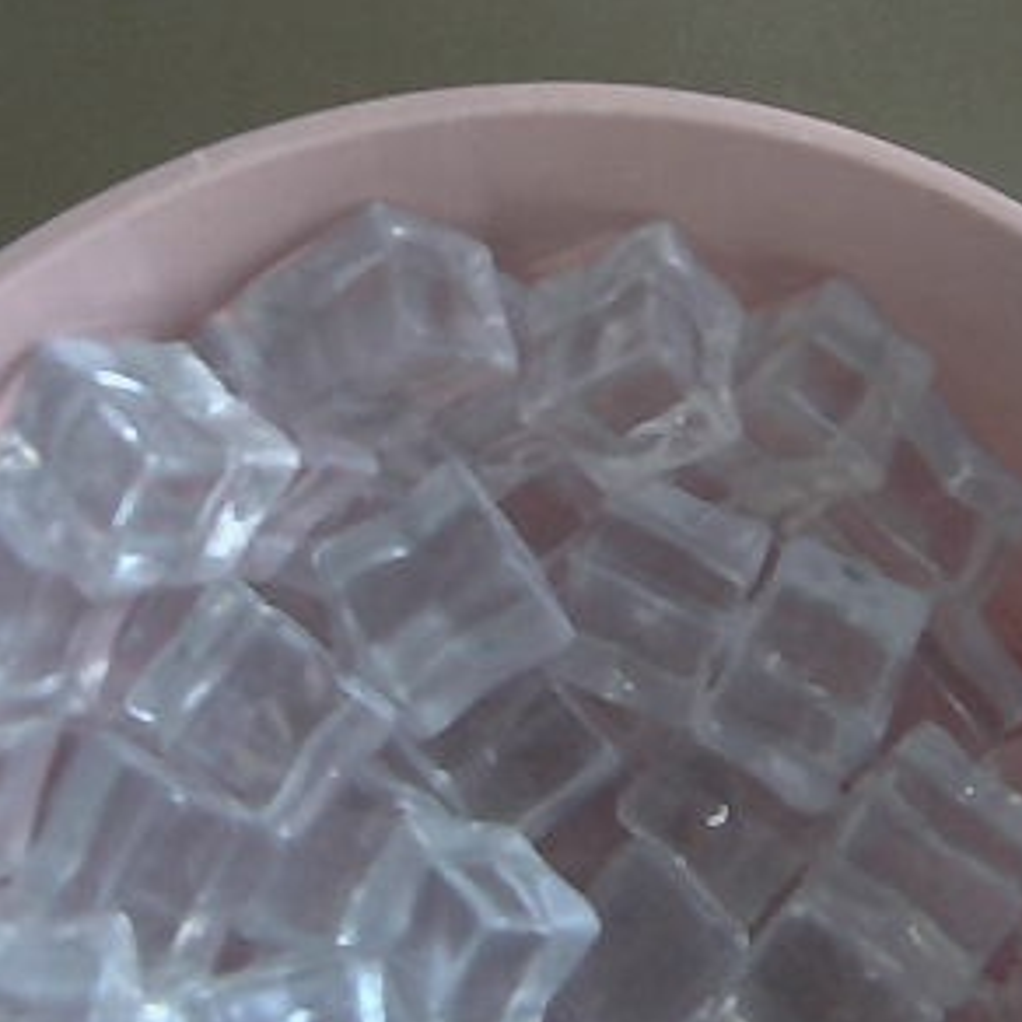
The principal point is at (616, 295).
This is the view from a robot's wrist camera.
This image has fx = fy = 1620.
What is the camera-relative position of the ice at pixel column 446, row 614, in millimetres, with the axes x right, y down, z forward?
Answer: [-21, 40, 203]
